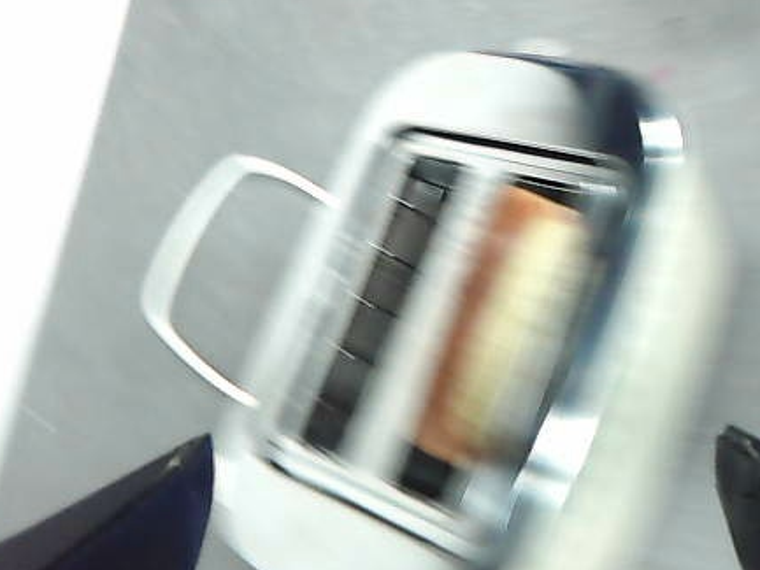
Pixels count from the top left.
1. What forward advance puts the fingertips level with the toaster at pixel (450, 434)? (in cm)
17.0cm.
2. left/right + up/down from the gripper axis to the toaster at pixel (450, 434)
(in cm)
0.7cm to the left, then 9.0cm down.
